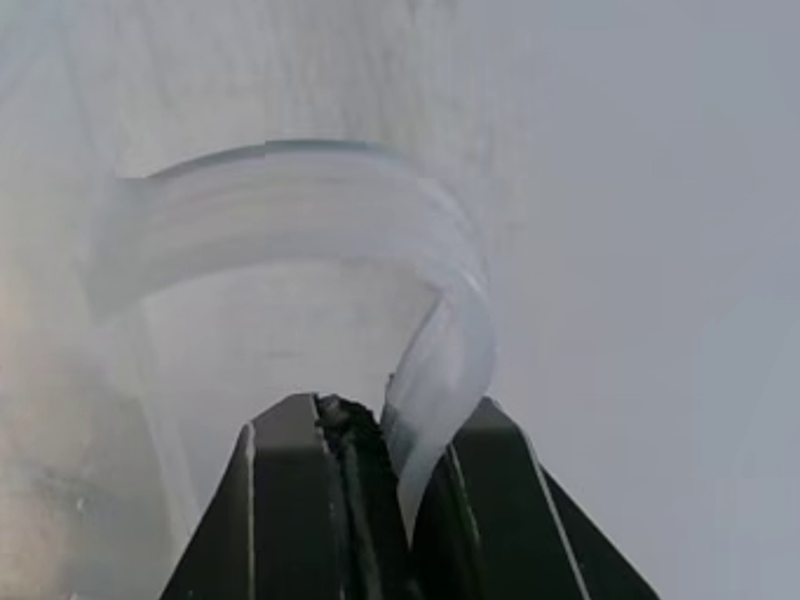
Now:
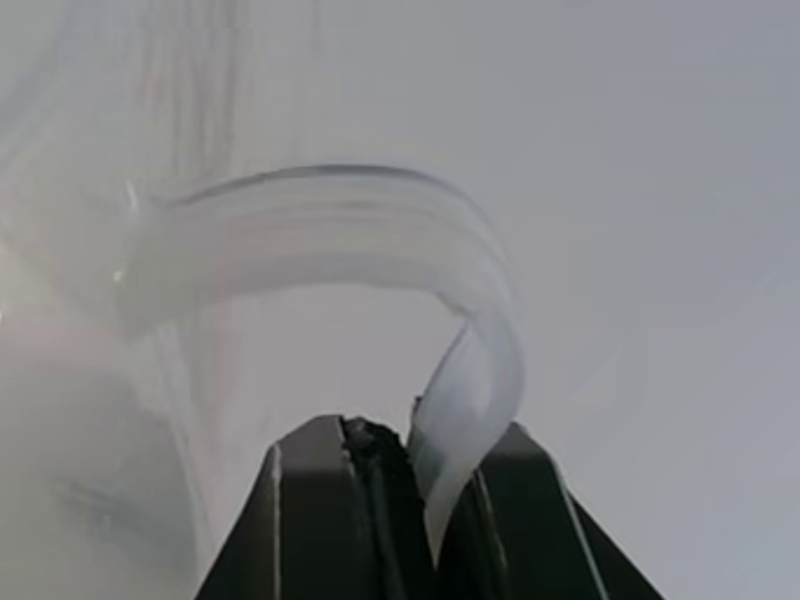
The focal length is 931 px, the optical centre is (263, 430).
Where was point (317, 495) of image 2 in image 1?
on the gripper
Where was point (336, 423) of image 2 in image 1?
on the gripper
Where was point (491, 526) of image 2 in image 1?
on the gripper
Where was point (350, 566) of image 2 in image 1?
on the gripper
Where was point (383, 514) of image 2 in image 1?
on the gripper
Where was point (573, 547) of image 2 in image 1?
on the gripper
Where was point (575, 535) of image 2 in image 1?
on the gripper
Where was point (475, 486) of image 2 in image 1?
on the gripper
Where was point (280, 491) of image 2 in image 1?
on the gripper
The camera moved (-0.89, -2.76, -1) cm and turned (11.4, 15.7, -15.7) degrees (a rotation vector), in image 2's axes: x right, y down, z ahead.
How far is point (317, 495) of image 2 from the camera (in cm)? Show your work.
Same point in image 1: it moves with the camera, so can't triangulate
Estimated depth ≈ 6.4 cm
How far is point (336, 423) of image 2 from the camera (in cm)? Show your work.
Same point in image 1: it moves with the camera, so can't triangulate
Estimated depth ≈ 6.9 cm
